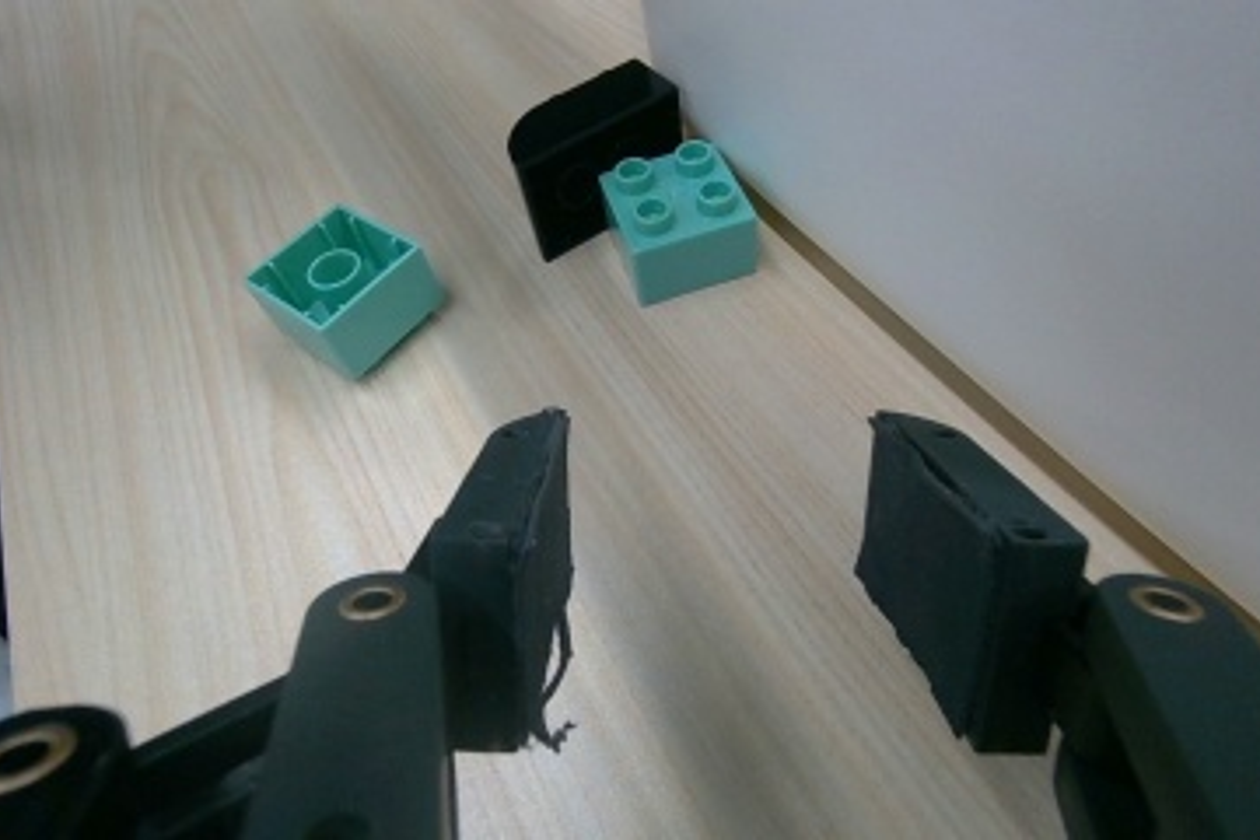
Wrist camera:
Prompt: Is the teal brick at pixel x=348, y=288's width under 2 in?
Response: Yes.

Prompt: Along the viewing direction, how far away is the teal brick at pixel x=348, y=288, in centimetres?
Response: 18

